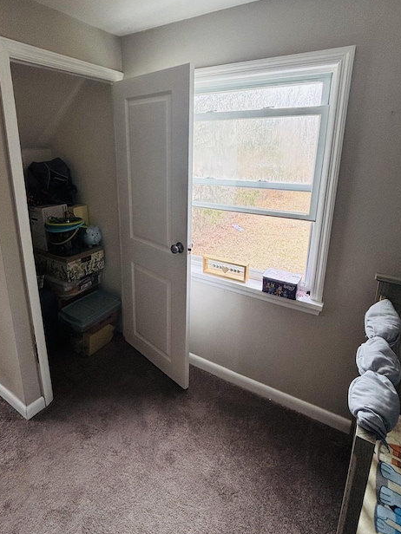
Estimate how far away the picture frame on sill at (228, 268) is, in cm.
182.6
